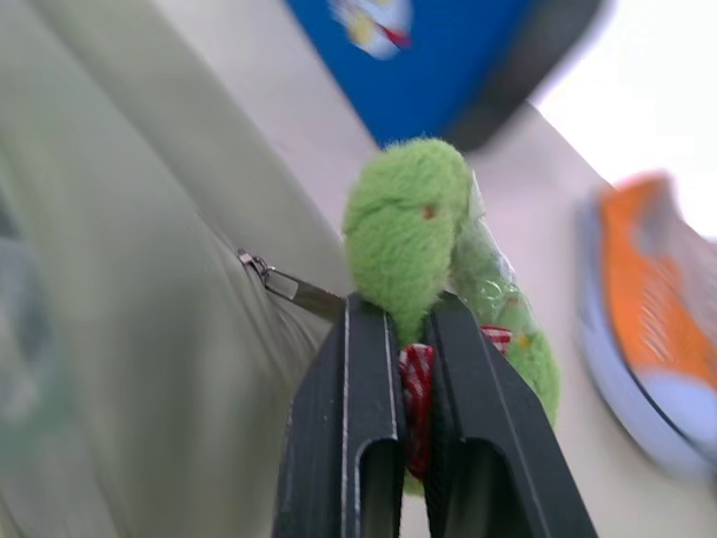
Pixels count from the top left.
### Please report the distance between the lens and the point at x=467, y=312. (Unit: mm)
Somewhere near 76 millimeters.

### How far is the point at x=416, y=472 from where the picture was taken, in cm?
Maybe 6.8 centimeters.

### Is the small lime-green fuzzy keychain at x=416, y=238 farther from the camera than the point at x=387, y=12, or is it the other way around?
The point at x=387, y=12 is further.

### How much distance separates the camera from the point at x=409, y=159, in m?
0.081 meters or so.

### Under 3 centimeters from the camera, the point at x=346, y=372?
no

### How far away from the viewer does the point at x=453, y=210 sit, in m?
The depth is 0.083 meters.

